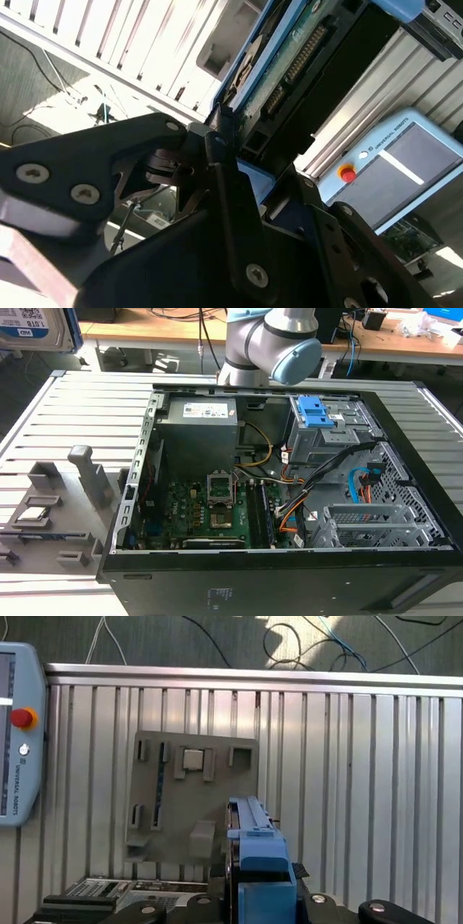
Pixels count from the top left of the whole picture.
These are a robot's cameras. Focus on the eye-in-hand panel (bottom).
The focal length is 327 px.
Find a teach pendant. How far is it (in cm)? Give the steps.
Location: (3, 741)
Opposite edges: (10, 642), (10, 826)
Size in pixels = 826 − 642 = 184 px
True size ≈ 29.5 cm
Depth = focal length × true size ÷ size in pixels = 327 × 29.5 ÷ 184 = 52.4 cm
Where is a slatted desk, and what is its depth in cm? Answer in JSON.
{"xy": [383, 799], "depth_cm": 55.5}
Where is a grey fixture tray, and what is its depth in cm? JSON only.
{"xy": [163, 824], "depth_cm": 53.9}
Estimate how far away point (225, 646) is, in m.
1.409
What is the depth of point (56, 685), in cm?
55.5
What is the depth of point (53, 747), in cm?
55.0
